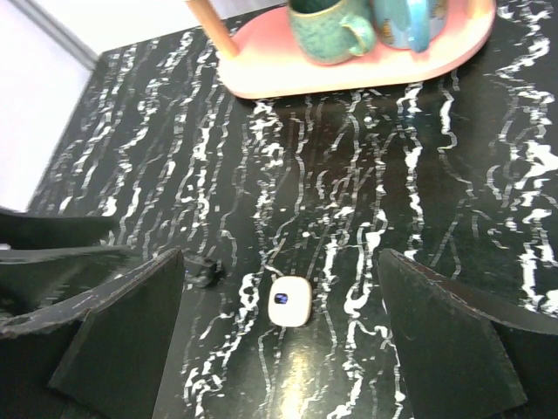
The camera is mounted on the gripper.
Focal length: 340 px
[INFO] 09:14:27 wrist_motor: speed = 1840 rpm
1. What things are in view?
Two mugs on a pink stand with wooden posts, a small white rounded object with a dark spot, a small dark object, and dark gripper parts.
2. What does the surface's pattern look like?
Marble
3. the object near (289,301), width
48 mm
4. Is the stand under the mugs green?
No, it's pink.
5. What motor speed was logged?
The logged wrist motor speed was 1840 rpm.
